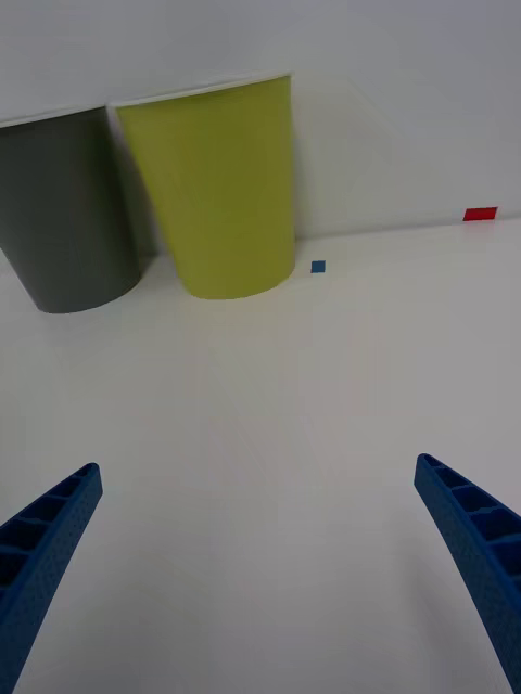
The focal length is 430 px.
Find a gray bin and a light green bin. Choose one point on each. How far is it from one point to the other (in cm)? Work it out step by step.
Gray bin: pixel (64, 206), depth ≈ 48.9 cm
Light green bin: pixel (221, 184), depth ≈ 44.7 cm
Offset across the image ≈ 18.6 cm
Depth offset = 48.9 - 44.7 = 4.2 cm
Straight-line distance = sqrt(offset across the image^2 + depth offset^2) = sqrt(18.6^2 + 4.2^2) = 19.1 cm
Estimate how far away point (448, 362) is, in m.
0.375
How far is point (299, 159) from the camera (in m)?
0.597
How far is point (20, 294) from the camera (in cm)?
65.4
